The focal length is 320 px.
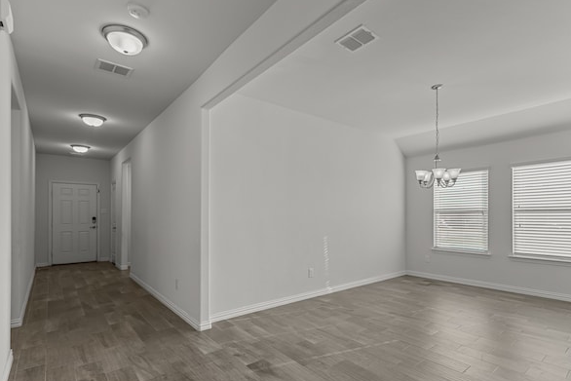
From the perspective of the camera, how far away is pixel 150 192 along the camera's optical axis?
17.2 feet

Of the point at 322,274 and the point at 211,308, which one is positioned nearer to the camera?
the point at 211,308

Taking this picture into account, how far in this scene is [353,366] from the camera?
267cm

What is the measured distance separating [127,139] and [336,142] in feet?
13.7

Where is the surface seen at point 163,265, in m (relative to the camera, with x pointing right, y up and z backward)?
(-1.75, -1.08, -4.65)

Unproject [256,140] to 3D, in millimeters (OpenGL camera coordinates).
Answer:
(-380, 656, -4308)

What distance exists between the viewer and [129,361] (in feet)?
9.17

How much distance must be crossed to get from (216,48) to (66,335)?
3286mm

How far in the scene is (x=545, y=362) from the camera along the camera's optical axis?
2.71 metres

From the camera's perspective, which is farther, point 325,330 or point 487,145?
point 487,145

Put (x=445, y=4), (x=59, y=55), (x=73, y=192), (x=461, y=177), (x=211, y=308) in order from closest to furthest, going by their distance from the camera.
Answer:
(x=445, y=4)
(x=59, y=55)
(x=211, y=308)
(x=461, y=177)
(x=73, y=192)

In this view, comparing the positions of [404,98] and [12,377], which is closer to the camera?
[12,377]

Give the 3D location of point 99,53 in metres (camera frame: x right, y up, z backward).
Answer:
(-1.76, 1.30, -3.12)

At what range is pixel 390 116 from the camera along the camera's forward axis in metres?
5.09

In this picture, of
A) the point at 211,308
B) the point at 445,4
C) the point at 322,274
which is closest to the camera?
the point at 445,4

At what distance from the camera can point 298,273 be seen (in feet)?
15.3

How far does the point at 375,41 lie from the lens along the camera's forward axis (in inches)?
113

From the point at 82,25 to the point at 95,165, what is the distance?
22.6 ft

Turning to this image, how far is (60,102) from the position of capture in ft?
14.7

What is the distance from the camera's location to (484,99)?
14.1 ft

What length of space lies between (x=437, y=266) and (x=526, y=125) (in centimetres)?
287

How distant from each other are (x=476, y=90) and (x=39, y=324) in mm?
5856

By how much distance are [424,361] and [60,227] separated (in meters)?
8.65
